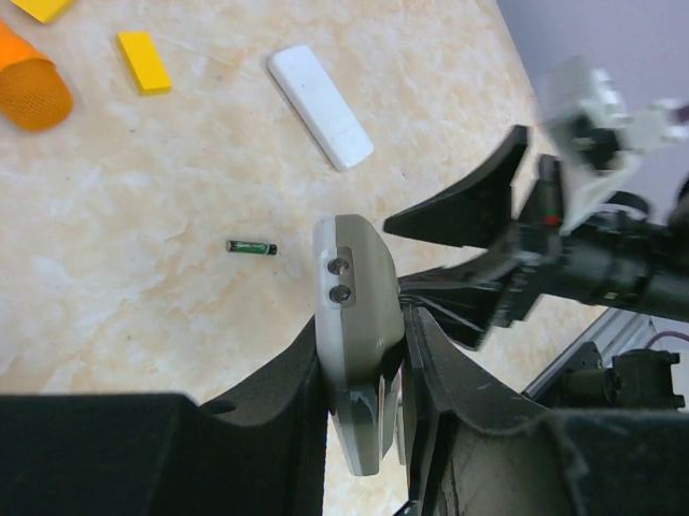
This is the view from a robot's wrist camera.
Query: How much distance separates the camera from the remote control located at (321,106)?
[1] 927 mm
[2] 475 mm
Result: 2
Query: What's the camera depth reading for the surface at (559,338)?
[1] 4943 mm
[2] 636 mm
[3] 1259 mm
[4] 2495 mm
Result: 2
Query: Between the remote control located at (321,106) and the surface at (436,246), what's the distance?
[1] 433 mm
[2] 204 mm
[3] 921 mm
[4] 1959 mm
Result: 2
Query: How far is it from the surface at (553,130) over to the surface at (159,251)?
[1] 1282 mm
[2] 616 mm
[3] 2671 mm
[4] 296 mm
Result: 4
Query: Is the gap between the camera and the surface at (479,270) smaller than 190 mm?
[1] Yes
[2] No
Result: 2
